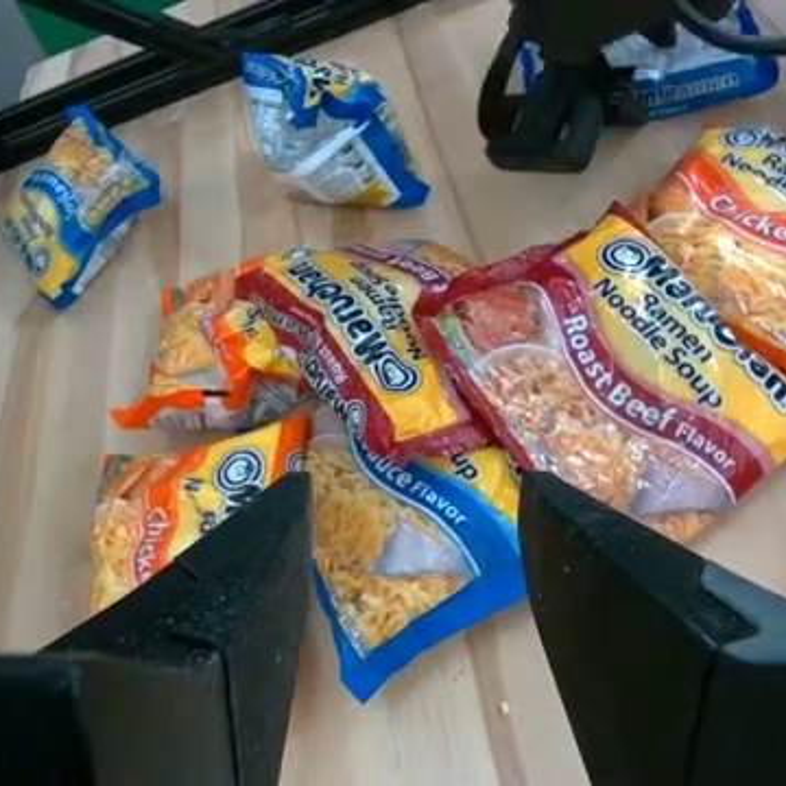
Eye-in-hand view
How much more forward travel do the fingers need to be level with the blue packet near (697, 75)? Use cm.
32.4
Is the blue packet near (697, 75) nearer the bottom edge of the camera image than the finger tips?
no
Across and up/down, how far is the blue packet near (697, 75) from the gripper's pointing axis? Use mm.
168 right, then 81 up
